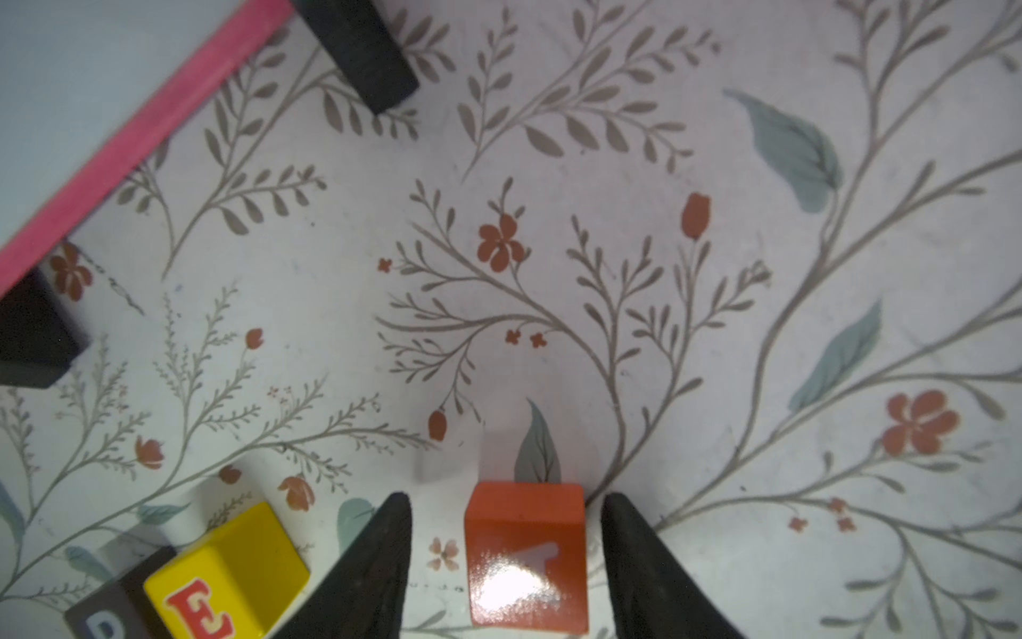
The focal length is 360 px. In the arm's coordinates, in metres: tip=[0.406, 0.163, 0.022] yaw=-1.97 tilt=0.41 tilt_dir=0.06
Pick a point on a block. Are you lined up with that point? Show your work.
Block: at (525, 553)
Going straight down, the gripper lands at: (508, 519)
Offset right in the image ≈ 0.005 m
Offset up in the image ≈ -0.002 m
Image right, in the arm's axes = (cos(yaw), sin(yaw)) = (cos(-1.97), sin(-1.97)) = (-0.389, -0.921)
Image up, in the arm's axes = (-sin(yaw), cos(yaw)) = (0.921, -0.389)
Move = offset right · image right + offset up · image up = 0.005 · (-0.389, -0.921) + (-0.002) · (0.921, -0.389) = (-0.004, -0.004) m
Target = tip + move = (0.406, 0.163) + (-0.004, -0.004) = (0.402, 0.159) m
Distance to move = √((-0.004)² + (-0.004)²) = 0.006 m
Lined up (within 0.02 m)? 0.006 < 0.02, so yes
